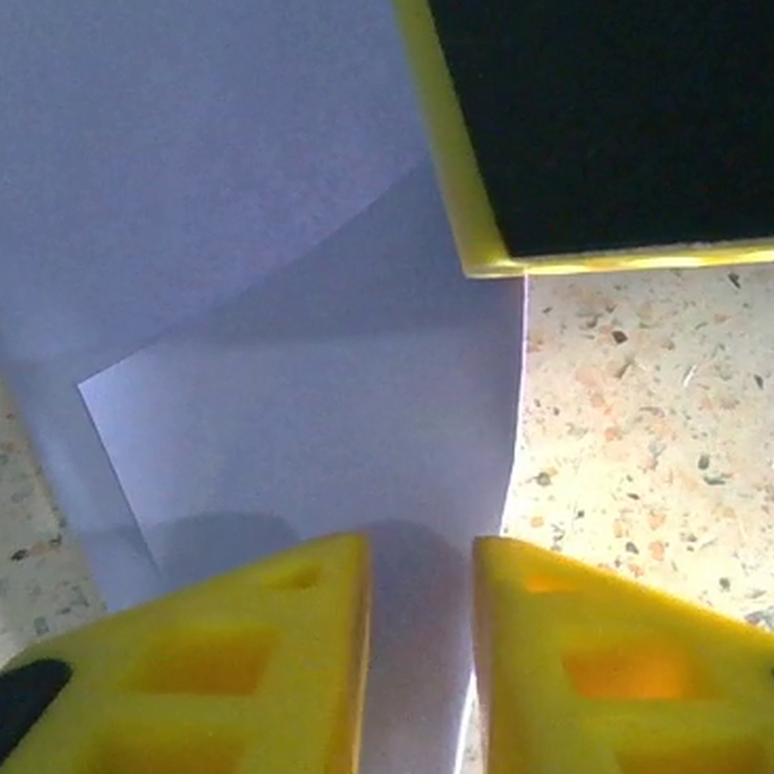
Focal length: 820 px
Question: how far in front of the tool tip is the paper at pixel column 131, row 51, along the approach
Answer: 3.3 inches

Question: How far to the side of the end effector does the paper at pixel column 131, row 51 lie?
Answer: 2.1 inches to the left

